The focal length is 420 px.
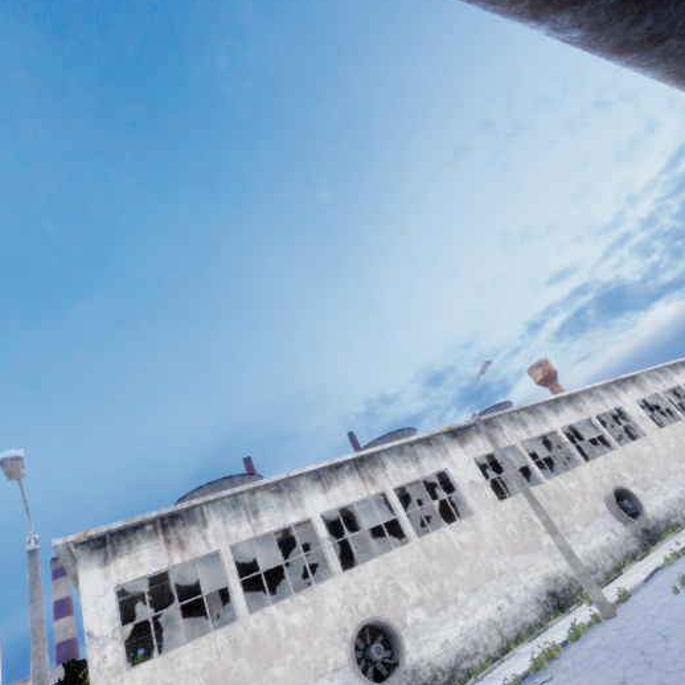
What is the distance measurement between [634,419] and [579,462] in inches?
326

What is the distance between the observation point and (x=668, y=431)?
3166 cm

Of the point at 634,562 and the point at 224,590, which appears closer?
the point at 634,562

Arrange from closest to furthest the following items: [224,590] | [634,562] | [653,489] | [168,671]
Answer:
[168,671] < [634,562] < [653,489] < [224,590]

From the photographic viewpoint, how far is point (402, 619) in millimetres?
16701

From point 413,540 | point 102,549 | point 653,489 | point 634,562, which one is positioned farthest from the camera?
point 653,489

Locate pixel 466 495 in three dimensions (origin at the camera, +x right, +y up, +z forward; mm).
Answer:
(6436, -8037, 21770)

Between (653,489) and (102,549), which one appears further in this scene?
(653,489)

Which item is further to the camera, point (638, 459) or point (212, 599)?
point (638, 459)

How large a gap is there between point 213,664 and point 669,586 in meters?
16.5

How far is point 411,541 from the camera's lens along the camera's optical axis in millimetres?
19132

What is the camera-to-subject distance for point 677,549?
2020 centimetres

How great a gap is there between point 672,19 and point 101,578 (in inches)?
730

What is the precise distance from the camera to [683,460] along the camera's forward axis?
98.1 feet

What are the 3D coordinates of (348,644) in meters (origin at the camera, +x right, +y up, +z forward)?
(0.22, -11.42, 15.38)

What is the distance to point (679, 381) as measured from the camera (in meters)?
37.2

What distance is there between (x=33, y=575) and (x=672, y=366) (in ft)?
155

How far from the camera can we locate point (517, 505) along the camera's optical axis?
22440 millimetres

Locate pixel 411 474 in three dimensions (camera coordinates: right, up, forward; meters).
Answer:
(3.57, -6.85, 21.53)

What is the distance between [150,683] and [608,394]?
33388 millimetres

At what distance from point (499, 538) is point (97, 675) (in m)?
17.5

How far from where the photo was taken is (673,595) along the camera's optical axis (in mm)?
13928

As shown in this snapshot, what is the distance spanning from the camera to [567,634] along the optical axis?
15.7 meters
